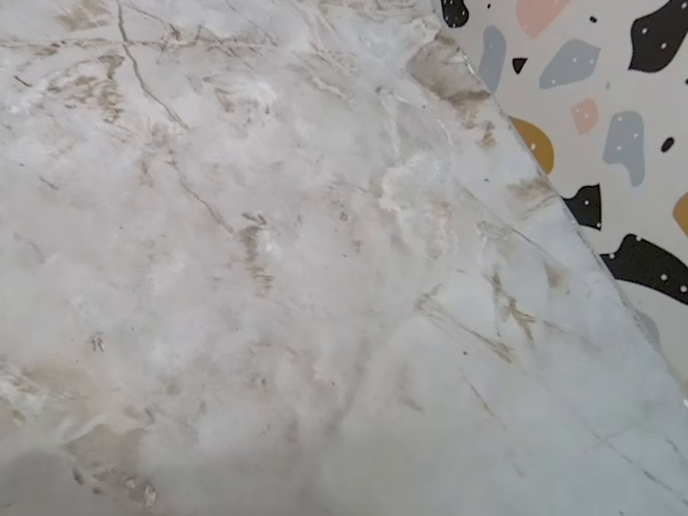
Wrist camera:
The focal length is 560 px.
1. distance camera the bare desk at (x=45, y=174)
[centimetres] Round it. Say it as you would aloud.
Nineteen centimetres
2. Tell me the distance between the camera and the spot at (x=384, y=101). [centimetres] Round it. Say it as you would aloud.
Thirty centimetres
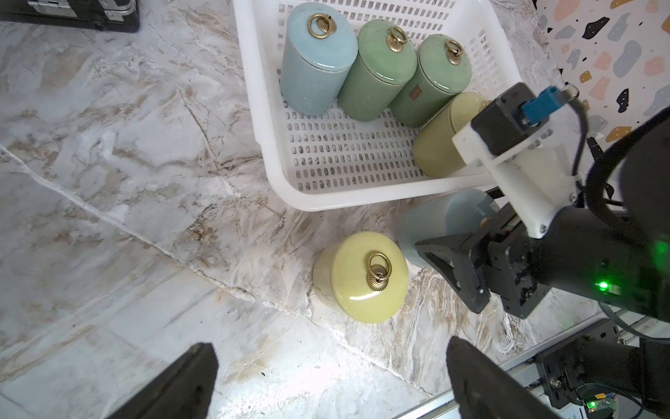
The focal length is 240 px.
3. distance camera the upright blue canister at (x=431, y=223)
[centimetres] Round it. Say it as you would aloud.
Twenty-five centimetres
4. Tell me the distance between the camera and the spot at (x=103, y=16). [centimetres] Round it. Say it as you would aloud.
Twenty-six centimetres
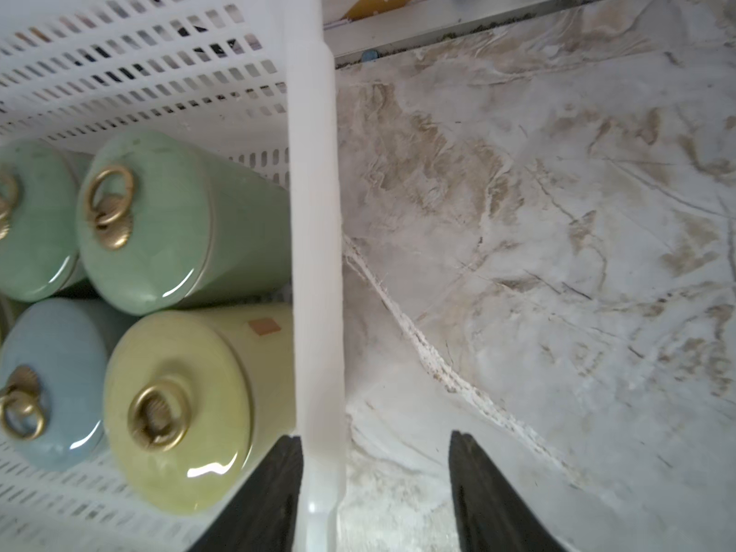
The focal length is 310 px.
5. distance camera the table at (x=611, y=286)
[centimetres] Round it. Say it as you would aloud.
Sixteen centimetres
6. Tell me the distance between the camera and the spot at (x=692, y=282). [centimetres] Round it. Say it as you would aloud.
Fifteen centimetres
